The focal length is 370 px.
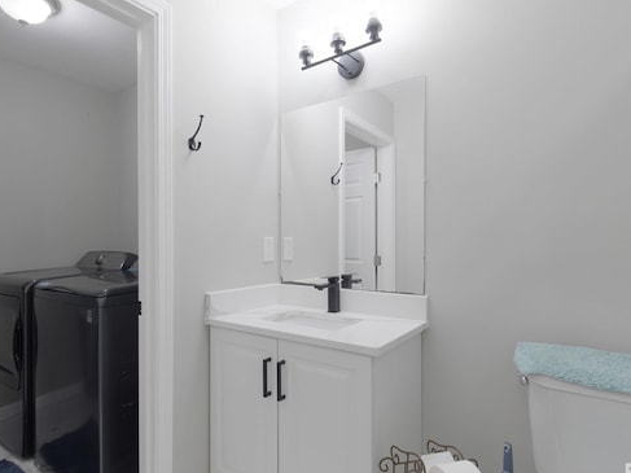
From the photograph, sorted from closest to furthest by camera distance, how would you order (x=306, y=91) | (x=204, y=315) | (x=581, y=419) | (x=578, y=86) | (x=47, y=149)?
(x=581, y=419) < (x=578, y=86) < (x=204, y=315) < (x=306, y=91) < (x=47, y=149)

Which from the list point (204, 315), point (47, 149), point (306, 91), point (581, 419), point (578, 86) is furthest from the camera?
point (47, 149)

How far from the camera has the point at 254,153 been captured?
188 centimetres

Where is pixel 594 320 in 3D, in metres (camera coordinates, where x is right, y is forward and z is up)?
(0.93, 1.27, -0.28)

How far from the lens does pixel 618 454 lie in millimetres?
1047

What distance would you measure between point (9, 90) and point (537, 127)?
3.14 m

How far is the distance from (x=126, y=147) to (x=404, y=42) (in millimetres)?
2321

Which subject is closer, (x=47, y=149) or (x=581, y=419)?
(x=581, y=419)

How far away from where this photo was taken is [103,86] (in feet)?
9.40

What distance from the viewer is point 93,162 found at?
9.39ft

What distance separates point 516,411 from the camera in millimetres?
1382

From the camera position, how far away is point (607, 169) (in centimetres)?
126

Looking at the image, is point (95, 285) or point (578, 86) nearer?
point (578, 86)

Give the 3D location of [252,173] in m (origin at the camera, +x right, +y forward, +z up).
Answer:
(-0.33, 1.87, 0.32)

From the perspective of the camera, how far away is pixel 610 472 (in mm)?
1049

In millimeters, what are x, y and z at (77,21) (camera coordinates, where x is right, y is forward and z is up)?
(-1348, 2015, 1211)

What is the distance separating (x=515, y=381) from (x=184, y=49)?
6.11 feet

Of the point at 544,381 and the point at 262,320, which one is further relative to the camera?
the point at 262,320

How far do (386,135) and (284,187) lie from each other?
0.62 meters

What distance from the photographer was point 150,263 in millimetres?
1409

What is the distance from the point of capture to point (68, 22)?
203cm

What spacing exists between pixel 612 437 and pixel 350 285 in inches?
40.9

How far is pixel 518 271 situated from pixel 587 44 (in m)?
0.80
